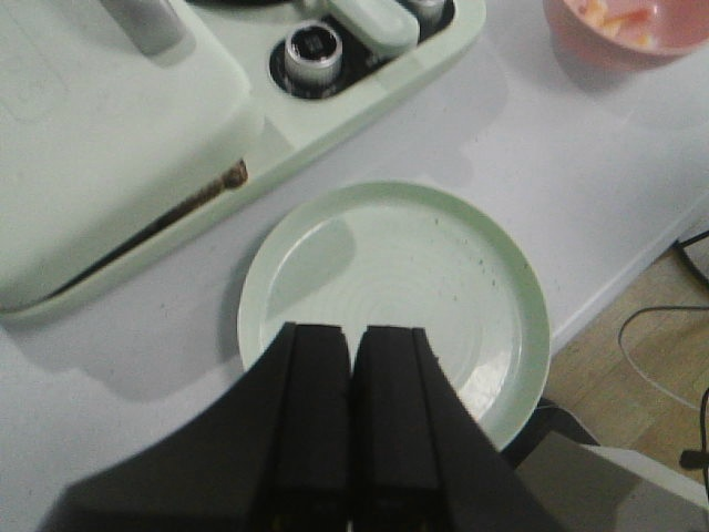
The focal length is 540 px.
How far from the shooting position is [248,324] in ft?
1.03

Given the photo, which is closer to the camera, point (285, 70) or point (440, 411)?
point (440, 411)

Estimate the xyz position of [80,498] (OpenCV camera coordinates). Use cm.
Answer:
(-3.1, 2.9, 6.2)

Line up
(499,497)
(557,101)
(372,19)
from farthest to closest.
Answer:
(557,101) → (372,19) → (499,497)

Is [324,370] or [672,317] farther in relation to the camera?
[672,317]

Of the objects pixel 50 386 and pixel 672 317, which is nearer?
pixel 50 386

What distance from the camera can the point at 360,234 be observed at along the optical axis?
35.0 cm

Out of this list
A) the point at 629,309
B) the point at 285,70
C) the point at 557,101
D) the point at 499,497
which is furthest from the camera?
the point at 629,309

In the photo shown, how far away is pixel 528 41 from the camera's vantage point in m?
0.43

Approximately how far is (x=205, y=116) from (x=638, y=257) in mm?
298

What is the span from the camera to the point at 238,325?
306 millimetres

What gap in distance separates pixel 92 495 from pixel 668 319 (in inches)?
55.19

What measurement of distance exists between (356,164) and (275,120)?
0.255 feet

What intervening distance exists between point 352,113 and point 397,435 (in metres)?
0.27

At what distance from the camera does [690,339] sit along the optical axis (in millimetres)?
1233

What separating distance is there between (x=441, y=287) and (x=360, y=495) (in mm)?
274

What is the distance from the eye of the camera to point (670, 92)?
42.8 centimetres

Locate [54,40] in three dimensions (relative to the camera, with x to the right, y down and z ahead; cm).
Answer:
(-14.0, -9.4, 25.5)

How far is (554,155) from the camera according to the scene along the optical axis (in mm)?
395

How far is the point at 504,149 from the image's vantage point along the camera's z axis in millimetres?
393

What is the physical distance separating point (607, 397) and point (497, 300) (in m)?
0.98

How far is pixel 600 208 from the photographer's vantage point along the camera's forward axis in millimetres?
384

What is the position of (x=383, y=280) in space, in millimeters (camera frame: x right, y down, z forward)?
(18, 25, 342)
